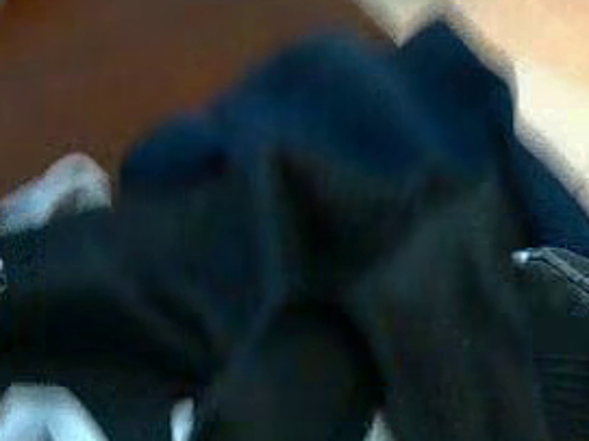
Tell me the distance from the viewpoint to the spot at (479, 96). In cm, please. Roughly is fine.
32 cm

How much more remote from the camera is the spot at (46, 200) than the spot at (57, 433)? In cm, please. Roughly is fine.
4 cm

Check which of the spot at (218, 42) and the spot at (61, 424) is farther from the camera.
the spot at (218, 42)

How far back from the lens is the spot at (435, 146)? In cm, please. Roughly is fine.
30 cm

